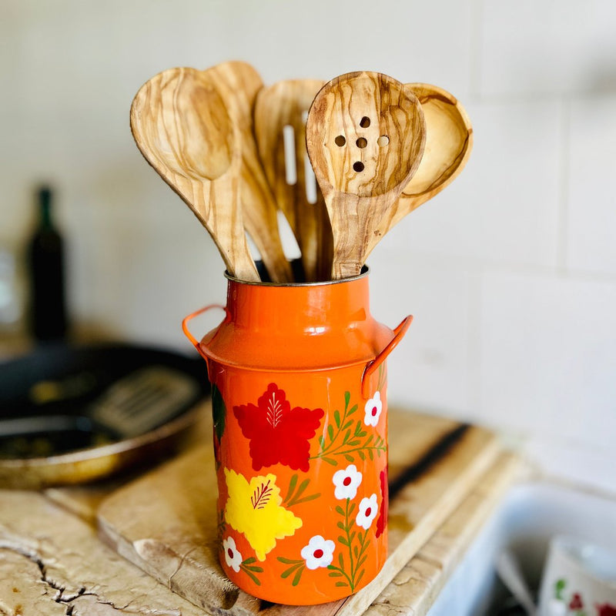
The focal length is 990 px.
Along the viewing direction, how far away is the wooden spatula located at <250, 166>?
a) 2457 mm b) 314 mm c) 623 mm d) 1237 mm
Answer: c
From this photo, how wide is the slotted wooden spatula located at <363, 159>?
a) 40 mm b) 61 mm
Answer: b
What does the orange enamel milk can measure lengthwise?
a) 38 mm b) 392 mm c) 181 mm d) 83 mm
Answer: c
60 mm of clearance, enough for the orange enamel milk can?
a) No b) Yes
Answer: a
